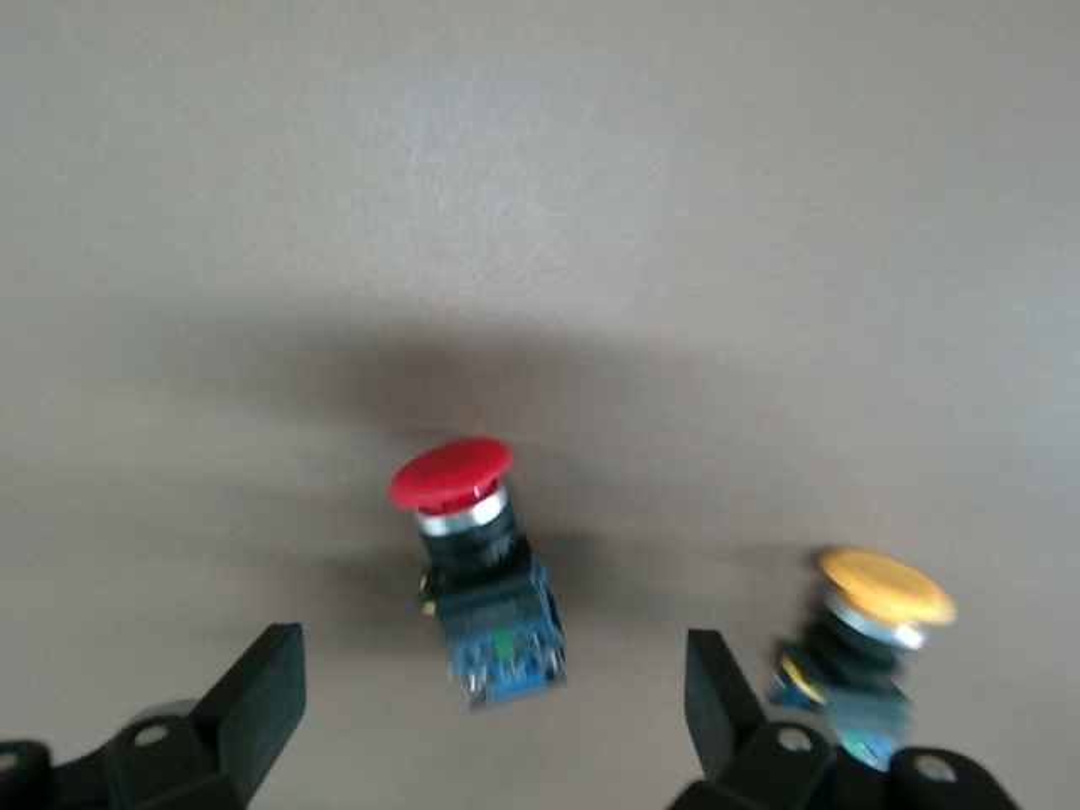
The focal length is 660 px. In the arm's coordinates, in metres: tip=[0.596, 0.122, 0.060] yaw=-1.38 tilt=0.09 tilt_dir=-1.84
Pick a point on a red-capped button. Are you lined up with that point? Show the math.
Red-capped button: at (448, 480)
Spot straight below the gripper: (498, 580)
Gap right in the picture ≈ -0.015 m
Gap up in the picture ≈ 0.032 m
Picture right, in the arm's axes = (cos(yaw), sin(yaw)) = (cos(-1.38), sin(-1.38)) = (0.190, -0.982)
Picture up, in the arm's axes = (-sin(yaw), cos(yaw)) = (0.982, 0.190)
Move = gap right · picture right + gap up · picture up = -0.015 · (0.190, -0.982) + 0.032 · (0.982, 0.190) = (0.029, 0.021) m
Target = tip + move = (0.596, 0.122) + (0.029, 0.021) = (0.625, 0.143) m
Length of the move = √(0.029² + 0.021²) = 0.036 m
Lined up (within 0.02 m)? 0.036 ≥ 0.02, so no
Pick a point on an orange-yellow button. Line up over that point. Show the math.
Orange-yellow button: at (880, 586)
Spot straight below the gripper: (498, 580)
Gap right in the picture ≈ 0.128 m
Gap up in the picture ≈ -0.011 m
Picture right, in the arm's axes = (cos(yaw), sin(yaw)) = (cos(-1.38), sin(-1.38)) = (0.190, -0.982)
Picture up, in the arm's axes = (-sin(yaw), cos(yaw)) = (0.982, 0.190)
Move = gap right · picture right + gap up · picture up = 0.128 · (0.190, -0.982) + (-0.011) · (0.982, 0.190) = (0.014, -0.128) m
Target = tip + move = (0.596, 0.122) + (0.014, -0.128) = (0.610, -0.006) m
Length of the move = √(0.014² + (-0.128)²) = 0.129 m
Lined up before moving (within 0.02 m)? 0.129 ≥ 0.02, so no
